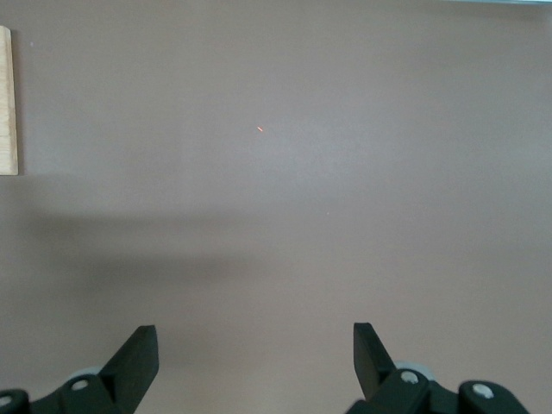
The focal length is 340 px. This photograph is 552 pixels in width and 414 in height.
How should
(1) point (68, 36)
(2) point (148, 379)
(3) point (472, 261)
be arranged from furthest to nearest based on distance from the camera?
(3) point (472, 261), (1) point (68, 36), (2) point (148, 379)

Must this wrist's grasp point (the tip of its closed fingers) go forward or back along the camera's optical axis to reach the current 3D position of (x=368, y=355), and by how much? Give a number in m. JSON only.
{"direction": "back", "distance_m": 0.040}

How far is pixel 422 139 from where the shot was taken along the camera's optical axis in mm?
609

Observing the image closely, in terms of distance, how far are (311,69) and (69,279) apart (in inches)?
22.26

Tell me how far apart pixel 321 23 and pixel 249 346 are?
0.595 m

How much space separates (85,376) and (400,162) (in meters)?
0.594

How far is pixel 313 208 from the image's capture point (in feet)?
1.990

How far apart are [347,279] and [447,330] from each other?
229 mm

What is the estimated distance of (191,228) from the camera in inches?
23.38

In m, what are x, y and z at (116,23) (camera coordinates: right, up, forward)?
(-0.270, 0.309, 0.553)

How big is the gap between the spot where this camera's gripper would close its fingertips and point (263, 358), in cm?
51.3

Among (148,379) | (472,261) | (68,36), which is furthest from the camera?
(472,261)

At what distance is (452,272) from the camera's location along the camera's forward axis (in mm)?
638

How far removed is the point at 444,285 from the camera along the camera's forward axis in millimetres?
639

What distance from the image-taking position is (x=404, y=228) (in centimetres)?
62.2

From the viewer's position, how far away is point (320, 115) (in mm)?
592

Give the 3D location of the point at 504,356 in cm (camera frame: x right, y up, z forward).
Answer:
(45.4, -29.7, 66.2)

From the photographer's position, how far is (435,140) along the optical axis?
611mm

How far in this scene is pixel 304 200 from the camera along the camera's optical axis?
60.4cm

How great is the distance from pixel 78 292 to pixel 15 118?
31.4 cm

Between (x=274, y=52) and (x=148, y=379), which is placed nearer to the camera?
(x=148, y=379)

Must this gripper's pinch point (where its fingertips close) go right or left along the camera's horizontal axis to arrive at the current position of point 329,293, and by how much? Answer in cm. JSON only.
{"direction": "right", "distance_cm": 10.6}

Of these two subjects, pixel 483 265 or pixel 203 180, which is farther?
pixel 483 265

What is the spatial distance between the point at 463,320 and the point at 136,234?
25.20 inches

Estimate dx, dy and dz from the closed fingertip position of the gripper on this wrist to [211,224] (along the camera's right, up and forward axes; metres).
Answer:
(-0.108, 0.031, 0.432)

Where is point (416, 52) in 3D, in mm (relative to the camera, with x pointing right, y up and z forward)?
(247, 280, 593)

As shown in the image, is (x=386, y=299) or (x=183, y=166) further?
(x=386, y=299)
